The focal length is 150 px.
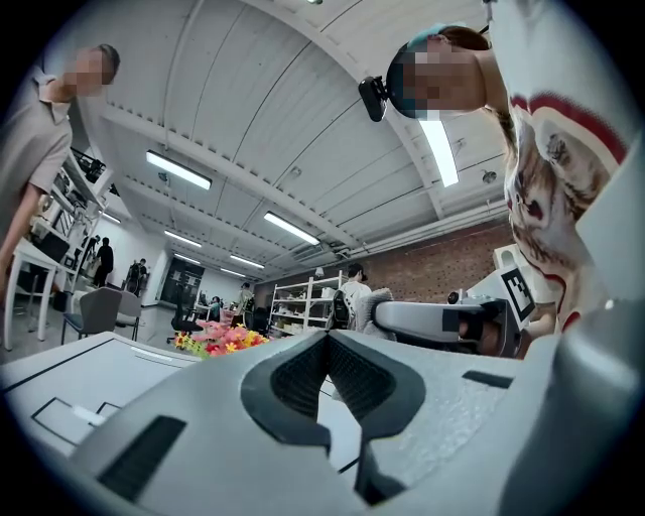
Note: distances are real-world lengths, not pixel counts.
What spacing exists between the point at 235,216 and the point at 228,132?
2.104 m

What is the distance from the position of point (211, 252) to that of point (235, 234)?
189.2cm

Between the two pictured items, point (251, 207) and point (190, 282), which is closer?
point (251, 207)

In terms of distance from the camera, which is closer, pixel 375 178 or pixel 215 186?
pixel 375 178

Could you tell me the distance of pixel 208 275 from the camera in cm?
465.9

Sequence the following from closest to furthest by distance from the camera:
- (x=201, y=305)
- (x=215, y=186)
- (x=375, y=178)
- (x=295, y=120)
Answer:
1. (x=295, y=120)
2. (x=375, y=178)
3. (x=215, y=186)
4. (x=201, y=305)

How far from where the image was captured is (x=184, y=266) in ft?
13.715

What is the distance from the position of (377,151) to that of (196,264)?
241.92 inches

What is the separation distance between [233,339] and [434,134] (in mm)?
1950

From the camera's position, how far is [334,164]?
196.7cm

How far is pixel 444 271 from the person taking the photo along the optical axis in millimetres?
2265

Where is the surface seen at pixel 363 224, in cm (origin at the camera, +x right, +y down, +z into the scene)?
(83.0, -68.6, 316.9)

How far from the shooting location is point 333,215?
3014mm

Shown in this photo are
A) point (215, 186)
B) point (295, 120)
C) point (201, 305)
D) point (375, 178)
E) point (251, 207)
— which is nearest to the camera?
point (295, 120)

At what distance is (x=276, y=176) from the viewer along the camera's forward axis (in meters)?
2.218

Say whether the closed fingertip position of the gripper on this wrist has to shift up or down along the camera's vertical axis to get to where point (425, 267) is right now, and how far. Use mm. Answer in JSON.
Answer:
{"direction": "down", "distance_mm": 161}

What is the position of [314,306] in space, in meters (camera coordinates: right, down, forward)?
(-0.268, 1.419, 4.123)

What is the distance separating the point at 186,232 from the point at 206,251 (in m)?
0.937

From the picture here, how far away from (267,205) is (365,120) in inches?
89.07

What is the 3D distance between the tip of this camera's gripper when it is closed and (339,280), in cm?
309.6

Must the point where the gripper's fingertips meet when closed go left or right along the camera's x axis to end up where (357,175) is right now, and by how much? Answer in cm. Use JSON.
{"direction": "right", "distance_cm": 48.0}

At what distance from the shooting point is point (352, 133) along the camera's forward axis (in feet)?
4.980

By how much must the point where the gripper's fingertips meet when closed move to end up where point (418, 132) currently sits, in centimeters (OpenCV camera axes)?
(110.4, -151.8, 122.1)

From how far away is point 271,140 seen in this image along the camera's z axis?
1.650 m

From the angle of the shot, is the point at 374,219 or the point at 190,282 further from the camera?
the point at 190,282

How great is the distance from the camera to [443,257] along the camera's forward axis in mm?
2345

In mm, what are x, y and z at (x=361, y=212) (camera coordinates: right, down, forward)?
(709, -852, 2834)
